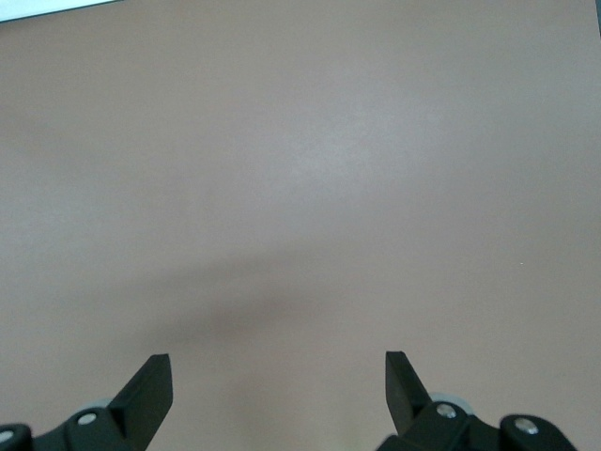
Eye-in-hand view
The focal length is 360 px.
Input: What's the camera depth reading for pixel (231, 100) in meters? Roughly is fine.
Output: 0.62 m.
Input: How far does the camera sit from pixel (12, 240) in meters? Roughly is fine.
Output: 0.64 m.
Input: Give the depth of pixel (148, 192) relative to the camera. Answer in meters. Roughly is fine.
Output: 0.63 m.
